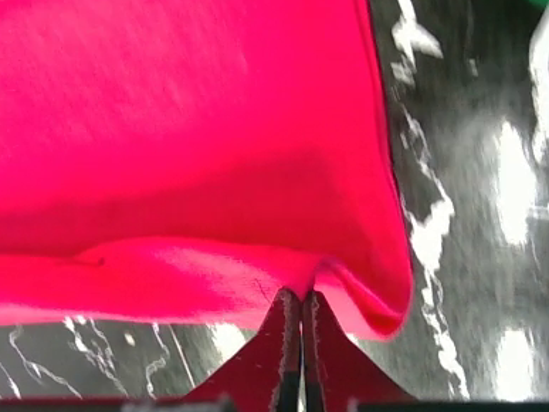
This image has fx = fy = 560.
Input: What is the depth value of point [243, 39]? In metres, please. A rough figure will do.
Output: 0.18 m
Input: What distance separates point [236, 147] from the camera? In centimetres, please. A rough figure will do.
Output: 20 cm
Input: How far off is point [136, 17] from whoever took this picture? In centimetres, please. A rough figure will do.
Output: 19 cm
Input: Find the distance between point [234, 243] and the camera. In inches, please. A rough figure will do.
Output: 8 in
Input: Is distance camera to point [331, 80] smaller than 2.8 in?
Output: No
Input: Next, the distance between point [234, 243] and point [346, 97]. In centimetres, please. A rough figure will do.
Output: 7 cm
